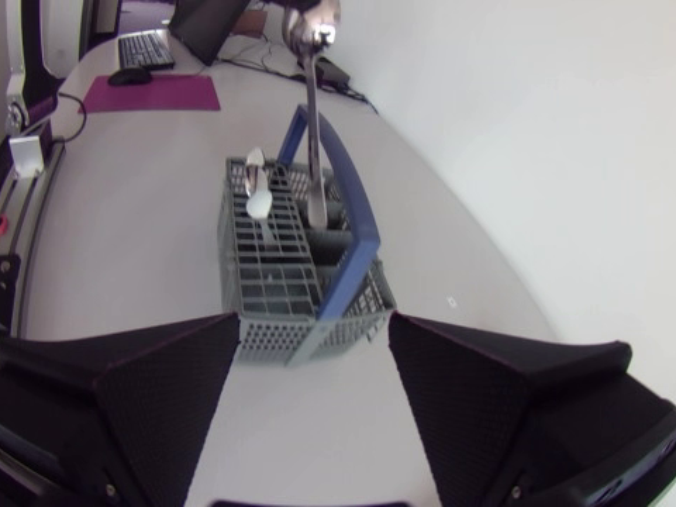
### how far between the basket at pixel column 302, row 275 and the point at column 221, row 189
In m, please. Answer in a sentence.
I get 0.287 metres.

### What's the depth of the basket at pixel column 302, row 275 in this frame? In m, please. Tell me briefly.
Looks like 0.283 metres.

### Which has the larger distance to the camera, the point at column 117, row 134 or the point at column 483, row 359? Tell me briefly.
Looks like the point at column 117, row 134.

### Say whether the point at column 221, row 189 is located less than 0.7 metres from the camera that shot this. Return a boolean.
true

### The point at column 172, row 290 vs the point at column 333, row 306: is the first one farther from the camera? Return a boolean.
true

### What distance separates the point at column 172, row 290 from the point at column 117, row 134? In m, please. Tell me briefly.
Straight line: 0.381 metres.

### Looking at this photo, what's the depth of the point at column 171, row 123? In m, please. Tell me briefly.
Somewhere near 0.564 metres.

